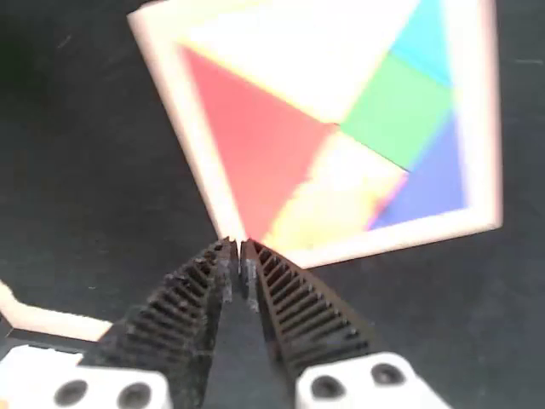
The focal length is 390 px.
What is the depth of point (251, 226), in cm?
18.6
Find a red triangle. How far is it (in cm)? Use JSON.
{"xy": [248, 163], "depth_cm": 17.2}
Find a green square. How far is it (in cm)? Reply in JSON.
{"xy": [396, 106], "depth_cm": 16.2}
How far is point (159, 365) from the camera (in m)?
0.08
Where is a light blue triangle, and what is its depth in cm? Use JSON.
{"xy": [426, 47], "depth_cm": 15.3}
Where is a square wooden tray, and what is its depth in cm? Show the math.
Location: (174, 112)
Edge pixels: (176, 134), (499, 134)
Apparent span = 499 - 176 = 323 px
Physical span: about 14.0 cm
Distance from the camera = focal length * physical span / apparent span = 390 * 14.0 / 323 = 16.9 cm
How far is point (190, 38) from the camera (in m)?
0.15
